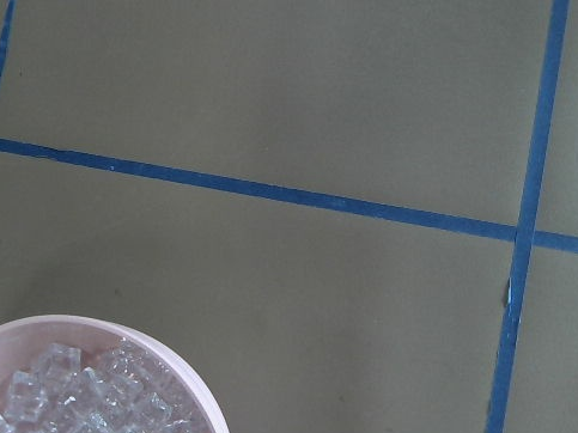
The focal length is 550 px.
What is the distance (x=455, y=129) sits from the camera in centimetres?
37.5

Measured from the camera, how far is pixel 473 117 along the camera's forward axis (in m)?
0.37

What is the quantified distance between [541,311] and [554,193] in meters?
0.08

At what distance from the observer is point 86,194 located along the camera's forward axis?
0.41 metres

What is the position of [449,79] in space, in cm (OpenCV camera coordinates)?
(10.9, -9.4, 37.7)

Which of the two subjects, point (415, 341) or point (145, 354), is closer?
point (145, 354)

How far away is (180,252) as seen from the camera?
39.5 cm

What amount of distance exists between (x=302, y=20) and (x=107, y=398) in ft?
0.95

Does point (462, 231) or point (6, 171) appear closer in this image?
point (462, 231)

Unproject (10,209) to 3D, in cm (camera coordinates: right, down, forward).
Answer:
(-21.3, -0.5, 41.5)

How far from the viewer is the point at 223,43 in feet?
1.31

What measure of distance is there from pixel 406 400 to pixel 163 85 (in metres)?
0.28

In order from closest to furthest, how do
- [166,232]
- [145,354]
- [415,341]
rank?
[145,354], [415,341], [166,232]

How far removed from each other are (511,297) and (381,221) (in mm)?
95

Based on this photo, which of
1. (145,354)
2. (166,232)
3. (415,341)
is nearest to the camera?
(145,354)

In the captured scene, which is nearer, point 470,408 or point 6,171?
point 470,408

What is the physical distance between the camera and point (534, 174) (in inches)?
14.41

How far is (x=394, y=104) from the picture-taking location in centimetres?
38.1

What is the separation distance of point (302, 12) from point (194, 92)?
0.10 meters

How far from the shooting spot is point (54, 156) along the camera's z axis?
1.356 feet

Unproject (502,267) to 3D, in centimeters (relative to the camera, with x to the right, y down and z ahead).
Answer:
(13.8, 3.3, 36.5)

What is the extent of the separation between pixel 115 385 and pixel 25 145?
0.648ft

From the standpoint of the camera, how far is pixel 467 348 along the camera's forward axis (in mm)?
365
